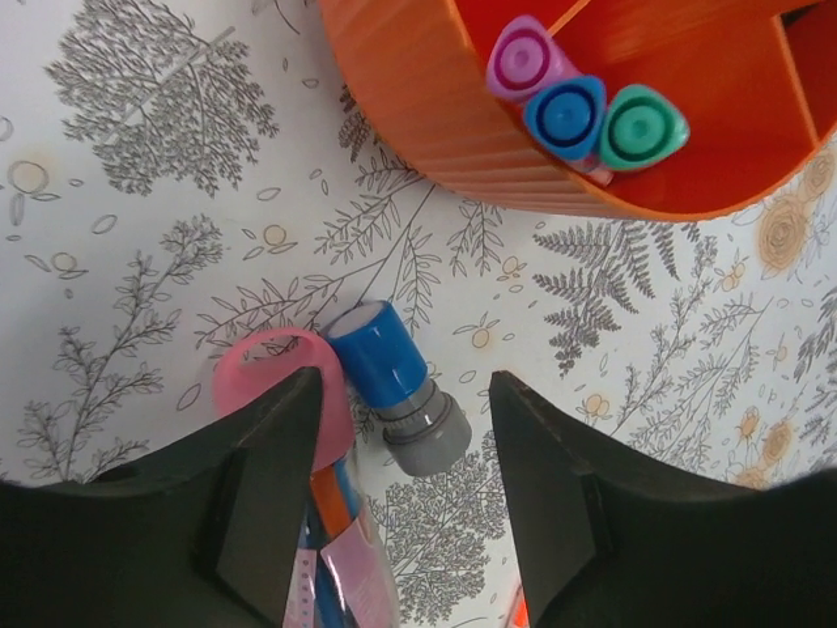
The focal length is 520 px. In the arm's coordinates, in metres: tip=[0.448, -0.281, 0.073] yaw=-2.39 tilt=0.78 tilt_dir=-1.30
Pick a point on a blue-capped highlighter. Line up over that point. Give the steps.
Blue-capped highlighter: pixel (425, 424)
Where the gripper would land: (369, 356)
Error right in the image ≈ 0.021 m
Error up in the image ≈ -0.028 m
Image right, in the arm's axes = (cos(yaw), sin(yaw)) = (cos(-2.39), sin(-2.39)) = (-0.731, -0.683)
Image up, in the arm's axes = (-sin(yaw), cos(yaw)) = (0.683, -0.731)
Move = error right × image right + error up × image up = 0.021 × (-0.731, -0.683) + (-0.028) × (0.683, -0.731) = (-0.034, 0.006) m
New position = tip + move = (0.448, -0.281) + (-0.034, 0.006) = (0.414, -0.275) m
Distance to move = √((-0.034)² + 0.006²) = 0.035 m
Lined up before moving (within 0.02 m)? 0.035 ≥ 0.02, so no
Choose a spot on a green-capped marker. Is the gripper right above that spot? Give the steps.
Green-capped marker: pixel (646, 130)
Where the gripper would land: (369, 356)
Error right in the image ≈ 0.008 m
Error up in the image ≈ 0.060 m
Image right, in the arm's axes = (cos(yaw), sin(yaw)) = (cos(-2.39), sin(-2.39)) = (-0.731, -0.683)
Image up, in the arm's axes = (-sin(yaw), cos(yaw)) = (0.683, -0.731)
Move = error right × image right + error up × image up = 0.008 × (-0.731, -0.683) + 0.060 × (0.683, -0.731) = (0.035, -0.049) m
New position = tip + move = (0.448, -0.281) + (0.035, -0.049) = (0.483, -0.330) m
Distance to move = √(0.035² + (-0.049)²) = 0.060 m
Lined up (within 0.02 m)? 0.060 ≥ 0.02, so no
